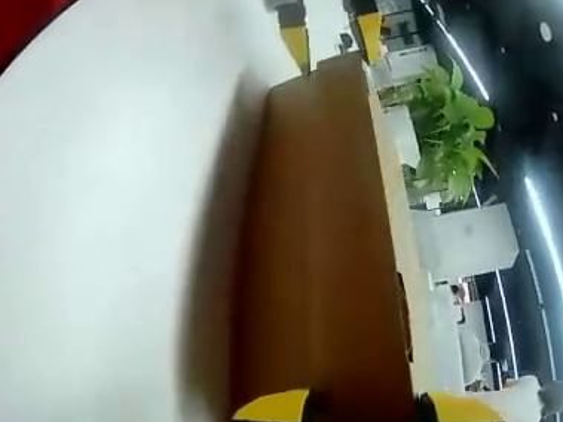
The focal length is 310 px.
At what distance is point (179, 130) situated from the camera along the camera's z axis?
16.7 cm

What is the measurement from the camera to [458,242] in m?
4.806

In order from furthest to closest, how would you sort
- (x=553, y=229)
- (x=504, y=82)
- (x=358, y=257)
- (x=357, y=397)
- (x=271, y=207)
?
(x=504, y=82), (x=553, y=229), (x=271, y=207), (x=358, y=257), (x=357, y=397)

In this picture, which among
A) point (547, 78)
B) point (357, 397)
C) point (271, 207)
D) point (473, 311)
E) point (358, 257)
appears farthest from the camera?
point (473, 311)

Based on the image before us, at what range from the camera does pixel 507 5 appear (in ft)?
7.907

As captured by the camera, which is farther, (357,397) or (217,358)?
(217,358)

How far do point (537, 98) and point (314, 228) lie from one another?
390.5 cm

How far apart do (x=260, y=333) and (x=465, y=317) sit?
5.711m

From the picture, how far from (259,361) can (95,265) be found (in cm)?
8.8

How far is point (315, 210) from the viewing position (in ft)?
0.545

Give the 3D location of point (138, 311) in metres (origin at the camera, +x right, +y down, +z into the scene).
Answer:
(-0.061, 0.038, 0.115)

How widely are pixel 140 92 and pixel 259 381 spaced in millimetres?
155

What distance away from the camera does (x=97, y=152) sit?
0.115 metres

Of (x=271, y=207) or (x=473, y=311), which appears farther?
(x=473, y=311)

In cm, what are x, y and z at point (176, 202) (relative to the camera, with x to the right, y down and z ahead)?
(-5.4, -0.5, 15.3)

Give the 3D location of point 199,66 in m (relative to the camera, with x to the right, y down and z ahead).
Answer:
(-0.061, -0.100, 0.196)

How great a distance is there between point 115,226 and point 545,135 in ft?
13.005

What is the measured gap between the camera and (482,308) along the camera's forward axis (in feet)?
14.420

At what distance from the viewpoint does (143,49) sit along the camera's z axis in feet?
0.484

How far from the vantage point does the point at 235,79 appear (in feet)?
0.779

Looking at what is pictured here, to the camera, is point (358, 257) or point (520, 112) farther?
point (520, 112)

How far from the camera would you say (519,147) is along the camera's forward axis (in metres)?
3.366

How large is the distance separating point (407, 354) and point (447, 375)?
1.121 metres
